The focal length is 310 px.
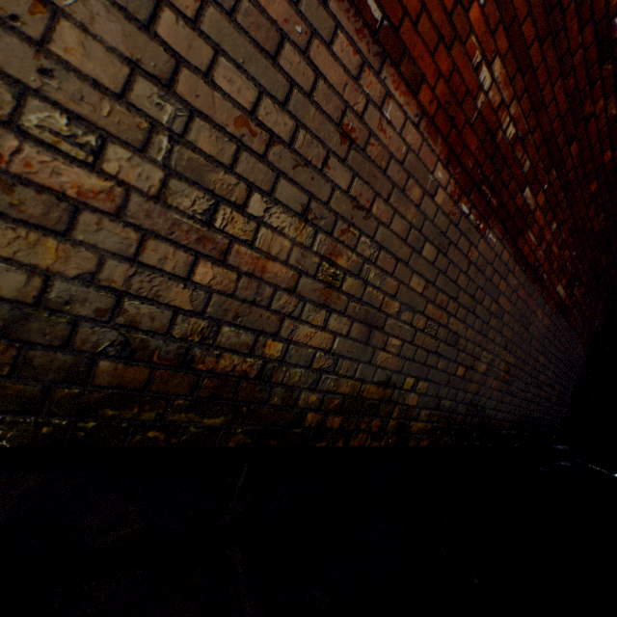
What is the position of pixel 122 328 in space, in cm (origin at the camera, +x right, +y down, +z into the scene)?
(-53, 6, 88)

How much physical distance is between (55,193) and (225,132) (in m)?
0.48

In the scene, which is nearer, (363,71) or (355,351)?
(363,71)

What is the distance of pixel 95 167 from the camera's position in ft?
2.52

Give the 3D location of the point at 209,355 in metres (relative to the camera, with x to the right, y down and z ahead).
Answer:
(-0.34, 0.16, 1.06)

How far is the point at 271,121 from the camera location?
1012 mm

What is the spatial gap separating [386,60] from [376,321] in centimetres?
111

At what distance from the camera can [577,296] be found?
3.82 m

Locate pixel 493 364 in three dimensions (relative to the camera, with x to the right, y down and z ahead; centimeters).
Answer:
(161, 49, 268)

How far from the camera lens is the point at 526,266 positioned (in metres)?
2.62

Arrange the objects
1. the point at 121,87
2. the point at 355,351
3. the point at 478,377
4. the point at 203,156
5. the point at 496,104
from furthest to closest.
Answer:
the point at 478,377
the point at 496,104
the point at 355,351
the point at 203,156
the point at 121,87

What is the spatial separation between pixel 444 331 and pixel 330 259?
1.15 meters

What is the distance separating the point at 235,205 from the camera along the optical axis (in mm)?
1003

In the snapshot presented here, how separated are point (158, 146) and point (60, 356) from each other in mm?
618

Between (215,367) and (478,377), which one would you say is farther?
(478,377)

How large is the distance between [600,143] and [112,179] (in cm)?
355

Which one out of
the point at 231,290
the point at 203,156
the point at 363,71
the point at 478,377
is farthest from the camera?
the point at 478,377

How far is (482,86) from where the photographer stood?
1.62m

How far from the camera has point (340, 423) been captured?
158 cm

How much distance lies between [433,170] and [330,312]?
93 cm

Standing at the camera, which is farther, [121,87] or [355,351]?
[355,351]

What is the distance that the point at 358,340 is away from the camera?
4.99ft

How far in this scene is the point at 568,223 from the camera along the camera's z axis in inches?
114
